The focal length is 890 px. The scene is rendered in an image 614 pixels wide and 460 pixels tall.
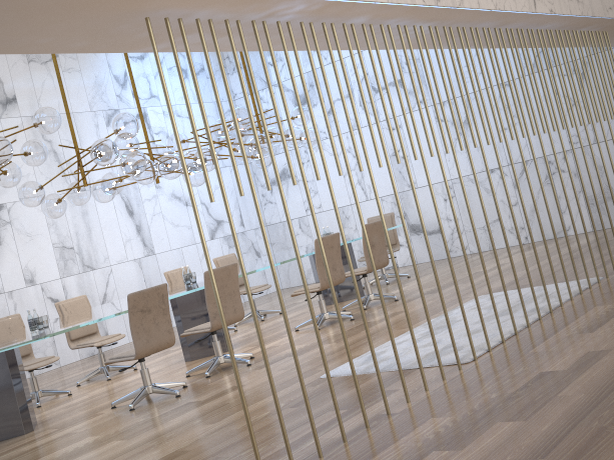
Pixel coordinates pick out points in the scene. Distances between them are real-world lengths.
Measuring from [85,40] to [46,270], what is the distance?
8705mm

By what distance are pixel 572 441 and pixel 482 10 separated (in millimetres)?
3952

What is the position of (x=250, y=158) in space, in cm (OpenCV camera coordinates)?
(-78, -100, 1233)

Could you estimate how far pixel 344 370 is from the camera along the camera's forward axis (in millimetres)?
7115

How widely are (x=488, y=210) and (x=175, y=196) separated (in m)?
5.22

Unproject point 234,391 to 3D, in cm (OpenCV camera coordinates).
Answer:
(-60, 135, 742)

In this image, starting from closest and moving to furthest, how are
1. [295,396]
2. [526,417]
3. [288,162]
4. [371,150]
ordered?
[526,417] → [288,162] → [295,396] → [371,150]

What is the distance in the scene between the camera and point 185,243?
15.2 meters

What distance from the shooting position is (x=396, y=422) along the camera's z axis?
17.0 ft

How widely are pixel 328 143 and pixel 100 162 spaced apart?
7.69 m

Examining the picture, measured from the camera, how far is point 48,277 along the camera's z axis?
42.2ft

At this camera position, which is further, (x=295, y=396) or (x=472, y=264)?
(x=472, y=264)

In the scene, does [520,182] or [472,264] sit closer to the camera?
[472,264]

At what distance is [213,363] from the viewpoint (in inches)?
341

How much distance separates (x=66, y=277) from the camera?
13121mm

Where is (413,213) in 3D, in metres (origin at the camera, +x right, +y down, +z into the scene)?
(1.78, -0.28, 15.15)

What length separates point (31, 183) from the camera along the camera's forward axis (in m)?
9.20

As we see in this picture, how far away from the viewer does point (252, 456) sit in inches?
204

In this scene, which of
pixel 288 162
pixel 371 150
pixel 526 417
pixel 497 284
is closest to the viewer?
pixel 526 417

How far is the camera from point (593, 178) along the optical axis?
13.3 metres

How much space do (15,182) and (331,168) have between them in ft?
25.5

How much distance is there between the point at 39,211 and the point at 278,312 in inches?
152

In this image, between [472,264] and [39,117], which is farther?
[472,264]
